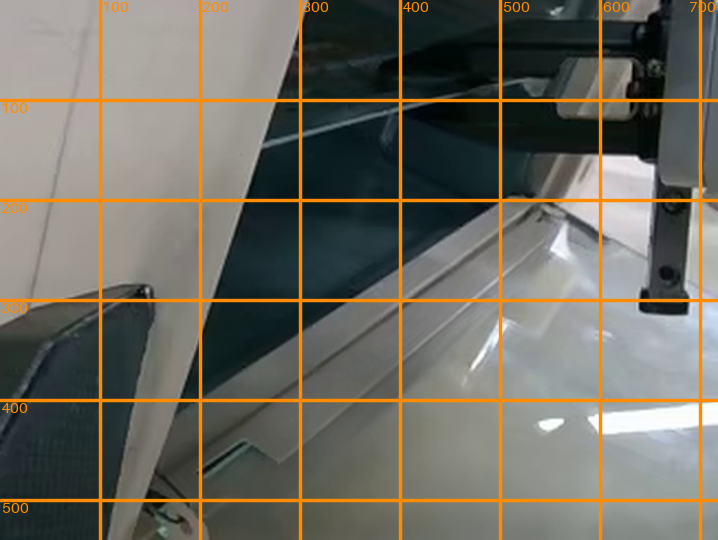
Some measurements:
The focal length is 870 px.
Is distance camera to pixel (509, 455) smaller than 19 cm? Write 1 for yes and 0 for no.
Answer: 0
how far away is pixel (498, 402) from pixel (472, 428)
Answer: 1.8 cm
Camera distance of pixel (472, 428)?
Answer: 25.1 cm
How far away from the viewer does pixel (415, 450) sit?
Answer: 23.4 cm
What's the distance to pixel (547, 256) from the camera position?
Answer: 35.9 cm
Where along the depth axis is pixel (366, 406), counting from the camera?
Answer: 23.5 cm
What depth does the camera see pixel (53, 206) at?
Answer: 11.8 cm
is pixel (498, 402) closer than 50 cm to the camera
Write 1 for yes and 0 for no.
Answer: 1
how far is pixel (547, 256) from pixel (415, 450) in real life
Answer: 15.0 cm
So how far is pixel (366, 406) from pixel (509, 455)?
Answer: 4.5 cm
